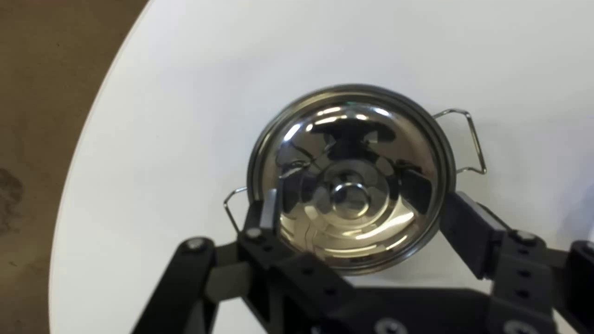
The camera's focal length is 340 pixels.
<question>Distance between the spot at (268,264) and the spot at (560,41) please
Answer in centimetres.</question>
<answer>19.3 cm.</answer>
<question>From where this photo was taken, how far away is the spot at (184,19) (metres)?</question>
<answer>0.191 m.</answer>
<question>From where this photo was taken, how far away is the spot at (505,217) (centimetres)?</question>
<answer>21.4 cm.</answer>
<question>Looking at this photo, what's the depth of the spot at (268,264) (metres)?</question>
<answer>0.103 m.</answer>
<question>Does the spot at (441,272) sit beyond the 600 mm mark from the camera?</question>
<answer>No.</answer>
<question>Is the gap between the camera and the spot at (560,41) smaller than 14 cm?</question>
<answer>No.</answer>
